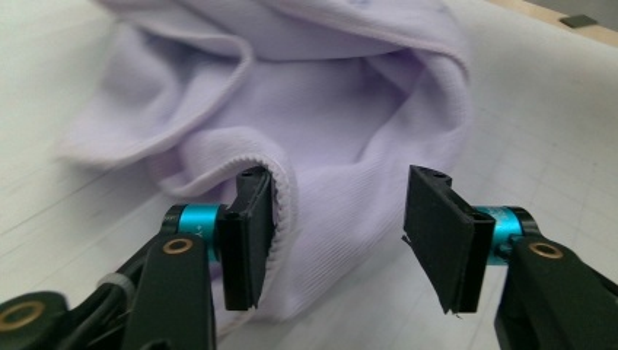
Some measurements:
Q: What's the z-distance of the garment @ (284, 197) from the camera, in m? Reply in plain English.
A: The garment @ (284, 197) has a depth from the camera of 0.093 metres.
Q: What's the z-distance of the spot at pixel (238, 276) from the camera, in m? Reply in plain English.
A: The spot at pixel (238, 276) has a depth from the camera of 0.071 metres.
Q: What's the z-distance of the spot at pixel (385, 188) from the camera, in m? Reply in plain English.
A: The spot at pixel (385, 188) has a depth from the camera of 0.131 metres.
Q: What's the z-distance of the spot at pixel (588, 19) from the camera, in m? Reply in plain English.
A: The spot at pixel (588, 19) has a depth from the camera of 0.359 metres.
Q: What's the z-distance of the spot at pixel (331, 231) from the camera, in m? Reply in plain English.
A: The spot at pixel (331, 231) has a depth from the camera of 0.109 metres.
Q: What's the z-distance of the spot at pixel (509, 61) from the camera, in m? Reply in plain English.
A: The spot at pixel (509, 61) has a depth from the camera of 0.263 metres.
